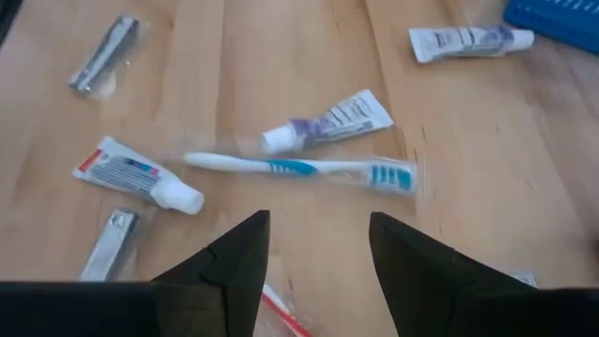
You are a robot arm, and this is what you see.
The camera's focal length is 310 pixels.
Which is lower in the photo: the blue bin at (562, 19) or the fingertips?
the fingertips
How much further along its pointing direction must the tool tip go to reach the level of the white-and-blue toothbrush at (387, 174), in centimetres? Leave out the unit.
9
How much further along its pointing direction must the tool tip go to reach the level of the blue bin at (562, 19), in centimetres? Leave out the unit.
19
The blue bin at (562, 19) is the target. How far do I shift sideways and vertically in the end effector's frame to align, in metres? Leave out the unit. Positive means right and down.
+0.21, -0.08
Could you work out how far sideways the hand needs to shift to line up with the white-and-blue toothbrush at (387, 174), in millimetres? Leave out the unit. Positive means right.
+50
